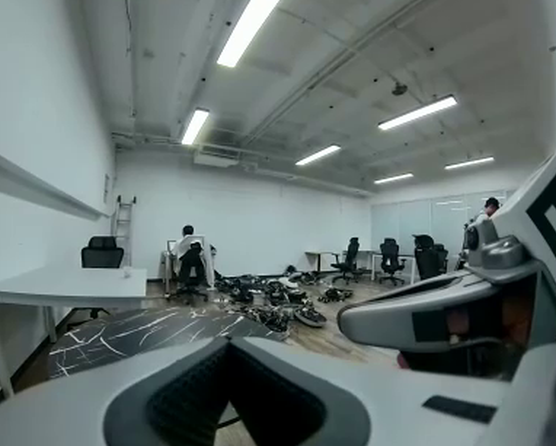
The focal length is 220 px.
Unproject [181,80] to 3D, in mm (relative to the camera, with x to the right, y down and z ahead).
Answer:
(-1299, -2092, 2666)

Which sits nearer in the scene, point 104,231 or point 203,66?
point 203,66

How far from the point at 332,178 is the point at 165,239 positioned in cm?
489.6

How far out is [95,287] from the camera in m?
0.990

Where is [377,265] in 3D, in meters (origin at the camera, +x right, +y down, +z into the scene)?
(2.824, 1.171, 6.101)

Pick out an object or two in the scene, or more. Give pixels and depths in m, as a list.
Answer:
- table (140, 334): 0.642 m

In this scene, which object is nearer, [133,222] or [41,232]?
[41,232]

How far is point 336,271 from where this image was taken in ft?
21.352

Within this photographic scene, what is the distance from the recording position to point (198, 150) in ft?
14.405

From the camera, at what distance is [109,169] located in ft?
11.170

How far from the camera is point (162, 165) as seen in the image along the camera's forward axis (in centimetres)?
444.3

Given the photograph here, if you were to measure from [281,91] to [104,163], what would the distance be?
326.0cm

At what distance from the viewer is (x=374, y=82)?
10.973ft

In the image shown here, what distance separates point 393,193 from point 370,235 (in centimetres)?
152.3

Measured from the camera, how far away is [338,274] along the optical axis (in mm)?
6325

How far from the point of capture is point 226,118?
3.981 metres

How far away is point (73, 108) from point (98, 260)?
168.1cm

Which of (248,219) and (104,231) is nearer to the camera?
(104,231)
